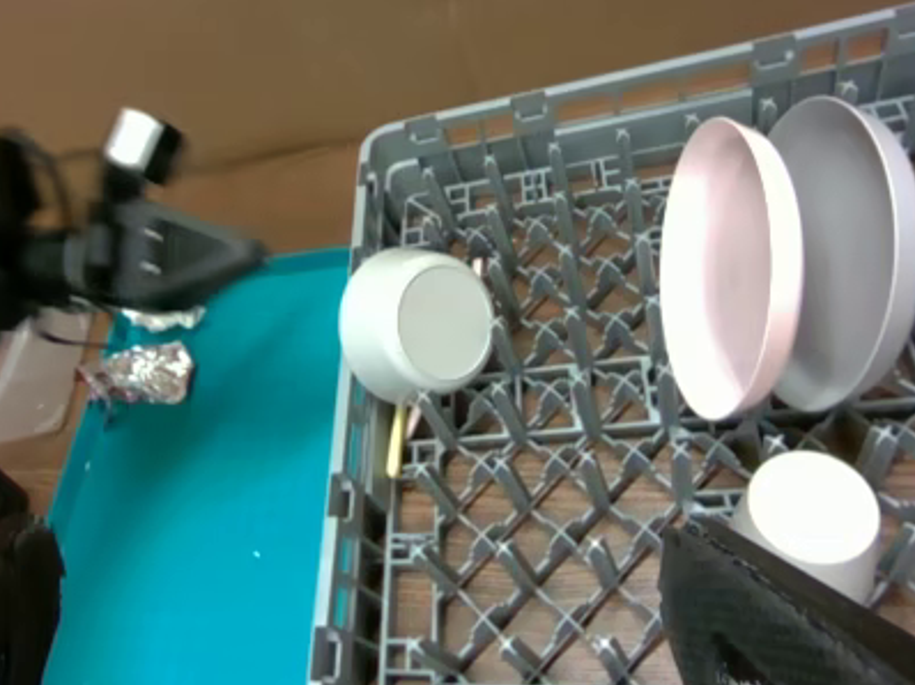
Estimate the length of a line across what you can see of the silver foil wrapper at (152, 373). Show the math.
Real span ≈ 10.4 cm
Edges: (83, 373), (191, 373)
Span in the image = 191 − 83 = 108 px
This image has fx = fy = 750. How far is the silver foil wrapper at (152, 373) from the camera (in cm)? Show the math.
Depth = focal length × real span ÷ span in the image = 750 × 10.4 ÷ 108 = 72.2 cm
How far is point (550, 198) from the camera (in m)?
0.66
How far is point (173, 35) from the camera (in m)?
0.76
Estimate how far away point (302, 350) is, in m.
0.69
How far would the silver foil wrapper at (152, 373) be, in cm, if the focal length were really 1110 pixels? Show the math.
Depth = focal length × real span ÷ span in the image = 1110 × 10.4 ÷ 108 = 106.9 cm
